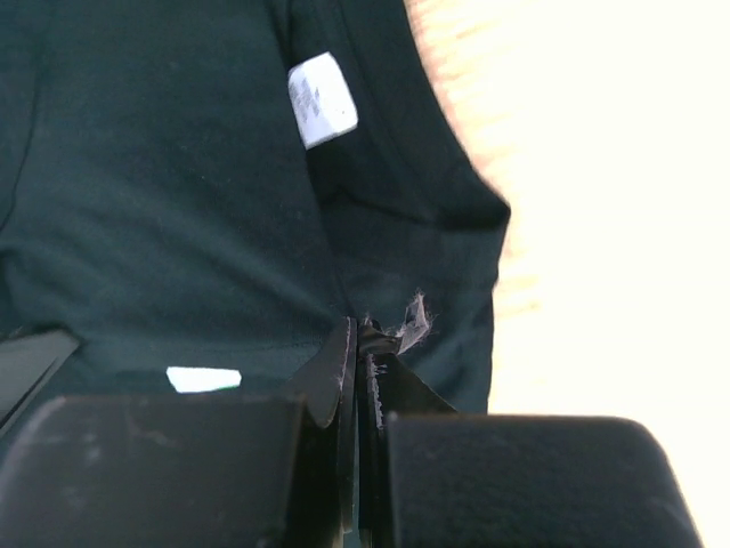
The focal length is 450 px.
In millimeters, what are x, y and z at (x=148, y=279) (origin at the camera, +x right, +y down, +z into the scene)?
(-109, 3, 222)

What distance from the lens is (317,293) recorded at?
214 mm

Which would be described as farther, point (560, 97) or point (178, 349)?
point (178, 349)

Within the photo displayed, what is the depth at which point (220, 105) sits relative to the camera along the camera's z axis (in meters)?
0.190

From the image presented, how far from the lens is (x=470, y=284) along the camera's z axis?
200 millimetres

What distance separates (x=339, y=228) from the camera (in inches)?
8.16

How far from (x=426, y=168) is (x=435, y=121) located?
1.9 cm

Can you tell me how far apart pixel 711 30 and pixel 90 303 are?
0.287 metres

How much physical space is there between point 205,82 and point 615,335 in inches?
8.40

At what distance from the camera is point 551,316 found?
20.8 cm

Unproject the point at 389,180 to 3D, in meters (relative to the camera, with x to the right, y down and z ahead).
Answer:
(0.010, -0.040, 0.191)

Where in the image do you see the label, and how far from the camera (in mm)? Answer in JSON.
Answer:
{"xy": [322, 99], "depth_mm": 183}

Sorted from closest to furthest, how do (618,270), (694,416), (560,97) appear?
(560,97), (618,270), (694,416)

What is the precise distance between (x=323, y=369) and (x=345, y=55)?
133 millimetres

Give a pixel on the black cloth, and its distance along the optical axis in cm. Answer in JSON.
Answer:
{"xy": [172, 204], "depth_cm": 21.1}

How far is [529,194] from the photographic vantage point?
0.186 m

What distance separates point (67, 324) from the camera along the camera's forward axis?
9.13 inches

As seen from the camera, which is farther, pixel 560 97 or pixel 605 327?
pixel 605 327

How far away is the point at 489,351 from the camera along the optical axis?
0.705ft
